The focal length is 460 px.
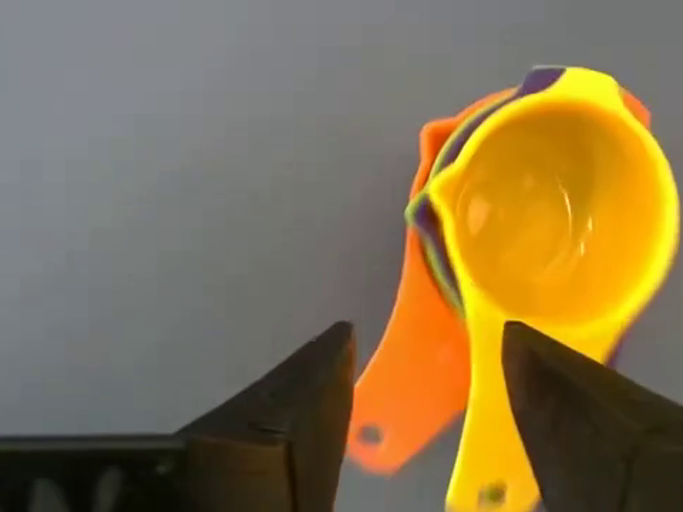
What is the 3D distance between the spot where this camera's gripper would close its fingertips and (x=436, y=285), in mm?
44

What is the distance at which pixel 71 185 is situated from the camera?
0.669 feet

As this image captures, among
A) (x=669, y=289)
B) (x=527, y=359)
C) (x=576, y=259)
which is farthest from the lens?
(x=669, y=289)

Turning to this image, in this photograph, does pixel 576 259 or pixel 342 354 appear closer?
pixel 342 354

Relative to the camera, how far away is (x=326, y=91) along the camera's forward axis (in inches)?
7.76

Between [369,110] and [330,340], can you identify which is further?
[369,110]

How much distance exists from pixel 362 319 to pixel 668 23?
18.5cm

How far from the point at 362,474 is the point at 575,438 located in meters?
0.149

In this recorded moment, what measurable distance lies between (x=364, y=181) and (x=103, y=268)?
0.116m

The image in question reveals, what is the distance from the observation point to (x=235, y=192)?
0.660 feet

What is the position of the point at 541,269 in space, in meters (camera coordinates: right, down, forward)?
(0.072, 0.005, 0.160)

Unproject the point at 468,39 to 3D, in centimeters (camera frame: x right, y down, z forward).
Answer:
(5.4, -9.3, 19.3)

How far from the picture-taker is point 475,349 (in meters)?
0.140

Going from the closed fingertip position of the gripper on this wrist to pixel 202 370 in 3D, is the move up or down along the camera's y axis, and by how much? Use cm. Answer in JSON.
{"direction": "down", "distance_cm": 2.9}

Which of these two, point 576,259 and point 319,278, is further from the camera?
point 319,278

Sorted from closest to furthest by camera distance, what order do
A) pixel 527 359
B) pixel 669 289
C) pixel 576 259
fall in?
pixel 527 359, pixel 576 259, pixel 669 289

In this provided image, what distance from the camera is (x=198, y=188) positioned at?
0.663 ft

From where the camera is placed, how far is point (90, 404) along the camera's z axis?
20.5cm

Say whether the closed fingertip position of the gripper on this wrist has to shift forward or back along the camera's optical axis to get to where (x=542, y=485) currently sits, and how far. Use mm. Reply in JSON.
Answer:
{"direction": "back", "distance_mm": 27}

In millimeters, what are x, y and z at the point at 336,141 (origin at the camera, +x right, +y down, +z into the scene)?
(-2, -48, 197)

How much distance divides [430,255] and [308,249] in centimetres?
6.9

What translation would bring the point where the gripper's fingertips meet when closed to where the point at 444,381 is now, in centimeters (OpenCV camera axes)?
(1.4, 2.3, 4.9)

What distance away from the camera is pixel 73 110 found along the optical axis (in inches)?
8.02

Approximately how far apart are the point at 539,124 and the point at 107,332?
188 millimetres

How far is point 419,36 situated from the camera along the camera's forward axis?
19.4 centimetres

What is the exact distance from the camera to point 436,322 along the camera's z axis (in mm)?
153

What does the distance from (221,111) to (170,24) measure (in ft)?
0.139
